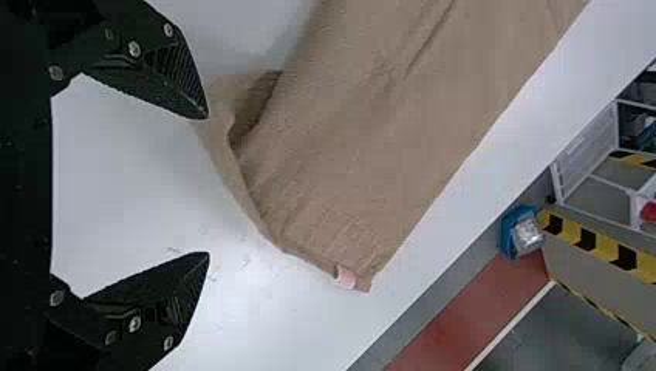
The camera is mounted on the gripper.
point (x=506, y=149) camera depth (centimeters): 46.1
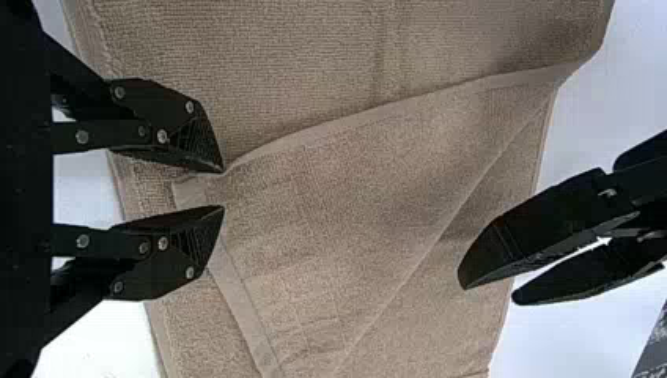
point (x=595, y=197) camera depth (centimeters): 15.9
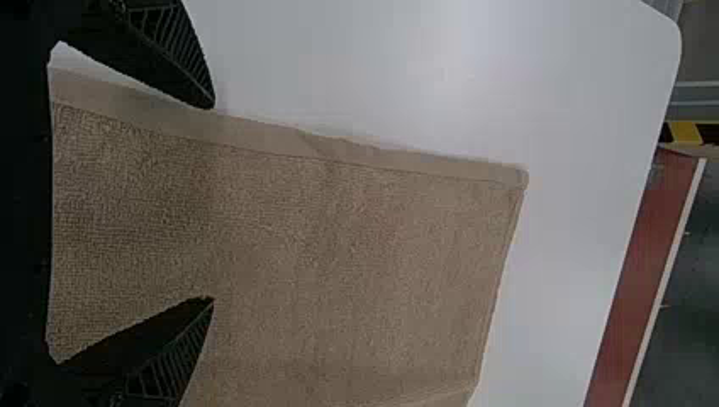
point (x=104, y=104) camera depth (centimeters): 16.9
